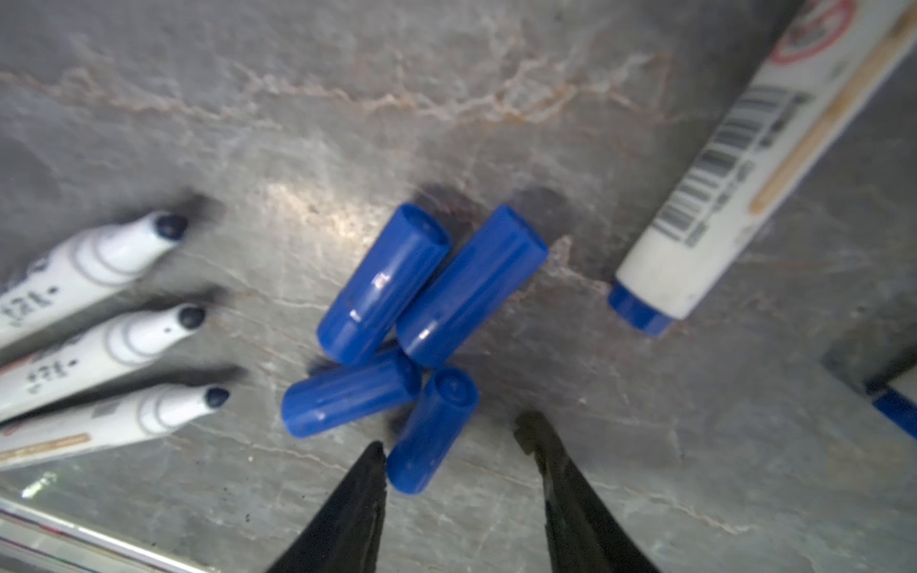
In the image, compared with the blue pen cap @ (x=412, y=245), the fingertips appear lower.
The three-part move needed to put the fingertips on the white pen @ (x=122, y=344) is 8.1 cm to the left, 3.9 cm up and 0.1 cm forward.
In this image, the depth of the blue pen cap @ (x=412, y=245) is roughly 6.1 cm.
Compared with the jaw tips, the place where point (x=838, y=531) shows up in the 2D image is lower.
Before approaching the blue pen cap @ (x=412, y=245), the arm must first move 0.9 cm to the left and 6.5 cm up.
